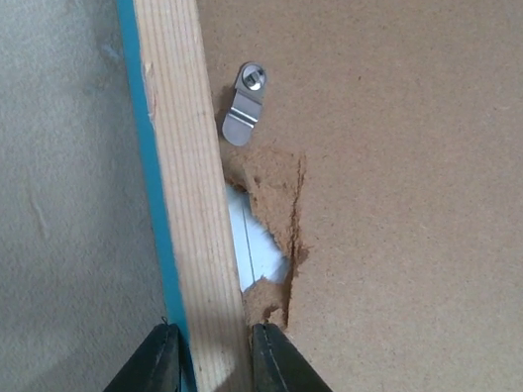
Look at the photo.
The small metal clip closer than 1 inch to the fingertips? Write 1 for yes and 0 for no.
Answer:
0
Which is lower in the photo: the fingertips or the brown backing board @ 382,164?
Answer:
the fingertips
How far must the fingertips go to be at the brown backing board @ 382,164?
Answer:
3.1 inches
